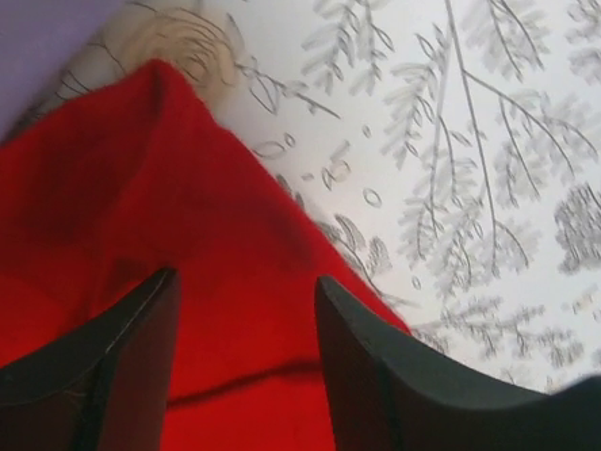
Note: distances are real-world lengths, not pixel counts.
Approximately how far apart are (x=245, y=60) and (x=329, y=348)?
0.07 meters

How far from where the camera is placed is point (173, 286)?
144 mm

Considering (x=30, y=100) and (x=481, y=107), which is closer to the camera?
(x=30, y=100)

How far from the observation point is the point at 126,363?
0.294ft

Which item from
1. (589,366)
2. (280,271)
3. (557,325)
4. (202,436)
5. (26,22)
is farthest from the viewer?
(589,366)

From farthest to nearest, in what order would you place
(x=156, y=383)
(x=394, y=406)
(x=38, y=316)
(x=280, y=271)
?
(x=280, y=271) > (x=38, y=316) > (x=156, y=383) > (x=394, y=406)

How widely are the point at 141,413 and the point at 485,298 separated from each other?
15.6cm

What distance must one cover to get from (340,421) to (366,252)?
82mm

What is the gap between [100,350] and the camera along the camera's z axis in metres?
0.09

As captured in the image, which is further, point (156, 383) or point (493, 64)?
point (493, 64)

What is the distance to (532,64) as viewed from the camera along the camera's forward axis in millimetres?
157

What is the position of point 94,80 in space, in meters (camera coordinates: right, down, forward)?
(-0.049, -0.034, 0.120)

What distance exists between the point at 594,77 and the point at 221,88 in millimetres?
114

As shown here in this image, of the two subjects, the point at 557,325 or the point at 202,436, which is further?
the point at 557,325

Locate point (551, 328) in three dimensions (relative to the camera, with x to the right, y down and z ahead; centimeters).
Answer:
(11.0, 4.5, 24.6)

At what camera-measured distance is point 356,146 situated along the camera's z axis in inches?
6.11

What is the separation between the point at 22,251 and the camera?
0.13 metres

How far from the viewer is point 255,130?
0.14 meters

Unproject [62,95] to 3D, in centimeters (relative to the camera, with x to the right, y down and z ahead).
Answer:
(-5.6, -3.1, 12.0)

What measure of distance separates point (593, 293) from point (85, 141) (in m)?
0.22

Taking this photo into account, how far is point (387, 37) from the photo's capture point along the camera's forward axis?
0.452 feet

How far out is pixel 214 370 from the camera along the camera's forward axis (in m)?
0.19

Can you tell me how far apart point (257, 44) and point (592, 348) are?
229 millimetres
